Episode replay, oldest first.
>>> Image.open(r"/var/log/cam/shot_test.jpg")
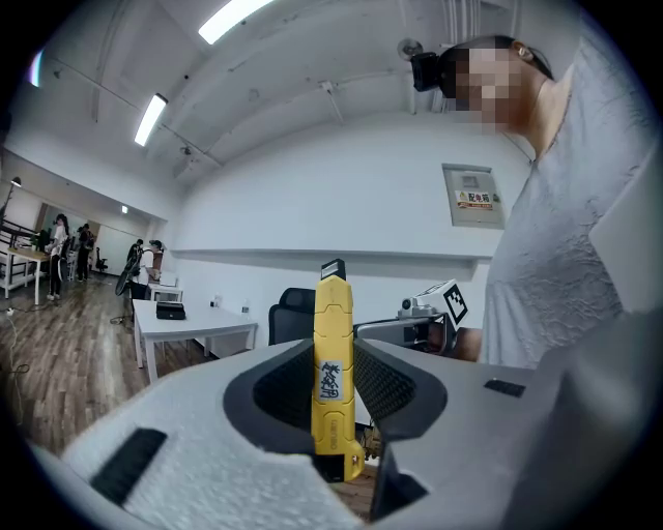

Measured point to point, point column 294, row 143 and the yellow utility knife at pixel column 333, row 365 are 2.20m apart.
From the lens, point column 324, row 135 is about 1.45m away.
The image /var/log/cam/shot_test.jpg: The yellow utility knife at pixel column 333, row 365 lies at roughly 0.09m from the camera.
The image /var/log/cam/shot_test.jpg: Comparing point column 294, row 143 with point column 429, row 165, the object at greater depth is point column 294, row 143.
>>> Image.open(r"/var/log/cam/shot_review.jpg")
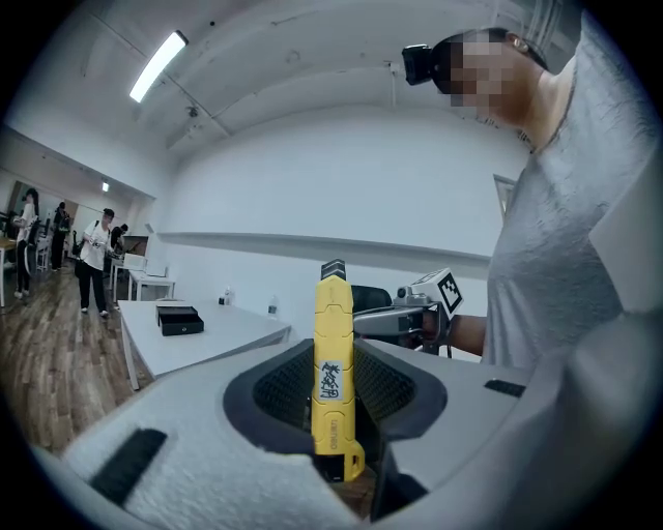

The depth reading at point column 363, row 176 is 1.13m.
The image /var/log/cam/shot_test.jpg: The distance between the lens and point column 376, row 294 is 1.11m.
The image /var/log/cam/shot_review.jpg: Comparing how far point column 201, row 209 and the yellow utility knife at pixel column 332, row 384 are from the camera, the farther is point column 201, row 209.
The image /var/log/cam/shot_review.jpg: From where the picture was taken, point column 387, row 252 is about 1.14m away.
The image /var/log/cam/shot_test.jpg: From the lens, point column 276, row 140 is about 1.76m away.
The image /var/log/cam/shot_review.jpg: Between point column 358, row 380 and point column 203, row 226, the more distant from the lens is point column 203, row 226.
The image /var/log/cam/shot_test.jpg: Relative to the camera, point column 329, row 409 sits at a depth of 0.08m.
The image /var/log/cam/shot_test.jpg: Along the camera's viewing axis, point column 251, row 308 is 1.51m out.
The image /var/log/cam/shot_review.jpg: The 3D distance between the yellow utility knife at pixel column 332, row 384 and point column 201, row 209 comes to 2.33m.
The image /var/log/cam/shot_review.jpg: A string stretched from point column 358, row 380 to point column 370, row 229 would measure 1.05m.
